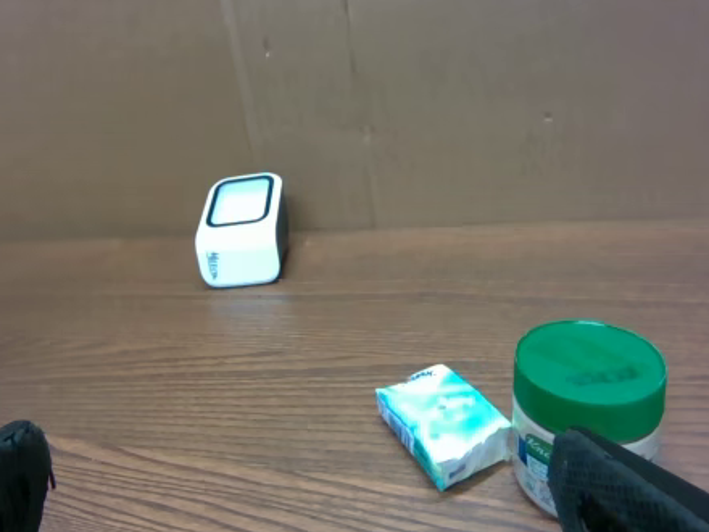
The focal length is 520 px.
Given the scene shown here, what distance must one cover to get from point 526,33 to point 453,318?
286mm

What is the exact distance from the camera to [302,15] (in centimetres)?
55.4

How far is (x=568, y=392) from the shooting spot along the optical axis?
0.245 meters

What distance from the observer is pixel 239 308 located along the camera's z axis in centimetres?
51.6

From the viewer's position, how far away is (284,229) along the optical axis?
59.1 cm

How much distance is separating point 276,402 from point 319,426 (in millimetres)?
44

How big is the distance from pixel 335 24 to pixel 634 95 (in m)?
0.301

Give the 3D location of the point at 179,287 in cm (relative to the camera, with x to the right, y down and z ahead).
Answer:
(-19.8, 2.5, 57.5)

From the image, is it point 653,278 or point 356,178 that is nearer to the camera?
point 653,278

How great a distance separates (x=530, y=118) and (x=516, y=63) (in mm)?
57

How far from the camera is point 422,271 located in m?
0.534

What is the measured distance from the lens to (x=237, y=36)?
0.581 meters

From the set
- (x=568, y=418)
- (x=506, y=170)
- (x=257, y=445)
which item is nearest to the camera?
(x=568, y=418)

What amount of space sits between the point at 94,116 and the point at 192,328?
1.252ft

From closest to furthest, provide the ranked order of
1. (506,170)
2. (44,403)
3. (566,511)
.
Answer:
(566,511)
(44,403)
(506,170)

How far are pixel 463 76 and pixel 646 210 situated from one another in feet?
0.764

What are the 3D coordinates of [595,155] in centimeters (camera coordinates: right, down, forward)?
(24.2, -11.2, 55.1)

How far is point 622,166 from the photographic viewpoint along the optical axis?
550 mm

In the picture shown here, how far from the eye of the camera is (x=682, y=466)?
0.984 ft

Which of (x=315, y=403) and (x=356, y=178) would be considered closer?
(x=315, y=403)

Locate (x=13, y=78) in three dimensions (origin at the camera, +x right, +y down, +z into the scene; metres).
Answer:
(-0.482, -0.266, 0.689)

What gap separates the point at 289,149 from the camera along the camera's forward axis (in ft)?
2.068

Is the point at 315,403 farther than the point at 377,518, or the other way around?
the point at 315,403
